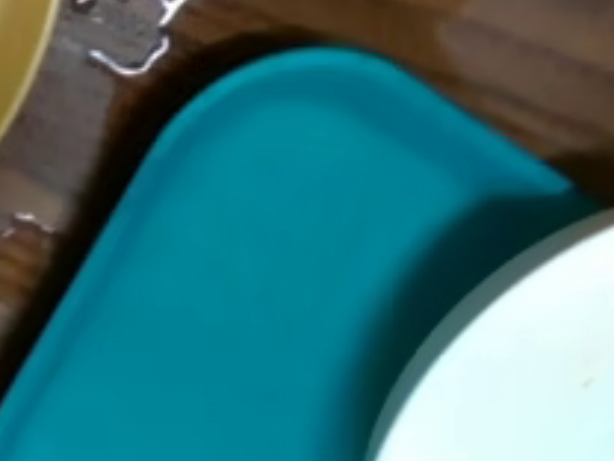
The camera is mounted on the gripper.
### What's the range from the camera to pixel (228, 376)? No need to be exact. Write numbers in words.
Eleven inches.

### What's the depth to pixel (131, 291)? No need to be exact. Write numbers in words.
Ten inches.

### How far from the camera would you say pixel (370, 19) is? No need to be exact. Write numbers in words.
Ten inches.

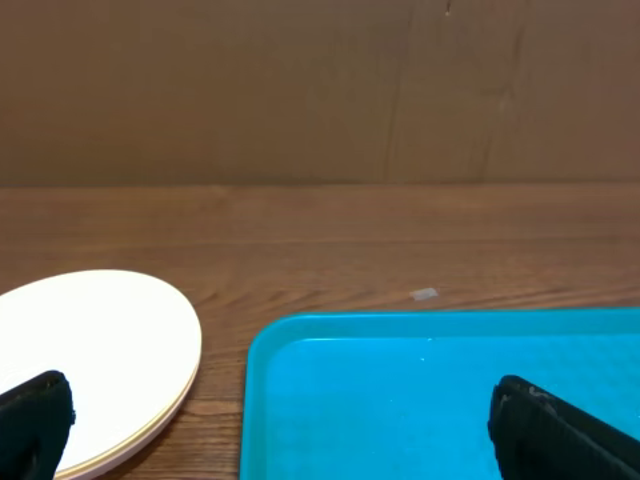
### What's the range from the camera to pixel (2, 328)? No need to be exact. Write numbers in words.
Twelve inches.

### What's the depth to pixel (83, 226)? No need to be exact. Write numbers in words.
Nineteen inches.

### How far from the camera would you say pixel (79, 240) is? No need to be exact. Write numbers in words.
Eighteen inches.

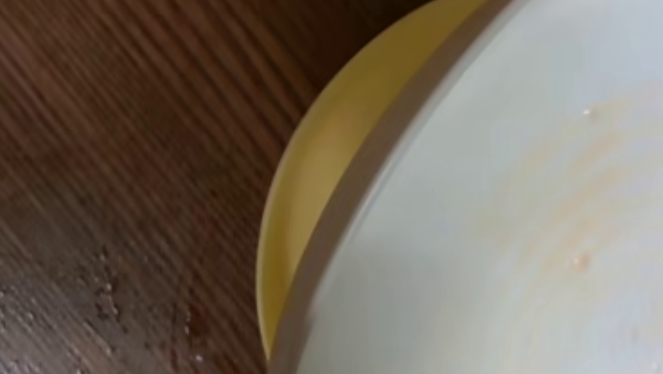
### What's the range from the camera to pixel (649, 373)? No need to be exact. Write numbers in words.
Five inches.

### What's the depth to pixel (437, 250)? No need to be exact. Write numbers in words.
Four inches.

### How far from the camera would you say pixel (175, 94) is? No need to be exact. Write numbers in words.
Eight inches.

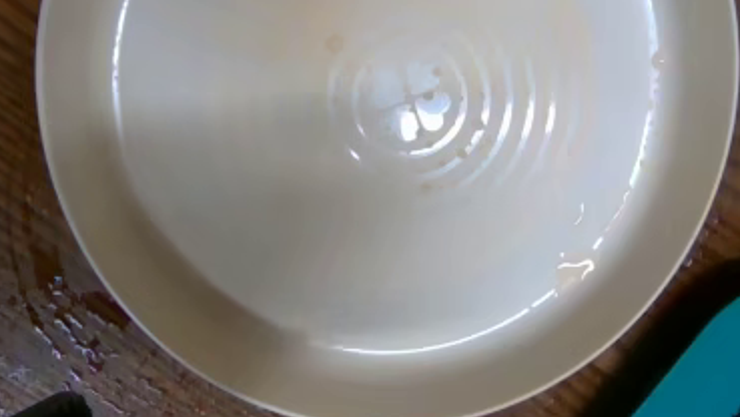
### What's the range from the camera to pixel (470, 261)? No need to be exact. Write numbers in words.
Eight inches.

### What's the depth to pixel (291, 173)? No need to be exact. Write numbers in words.
Eight inches.

### How far from the camera would you say pixel (105, 329) is? No need to be exact. Write numbers in words.
Eight inches.

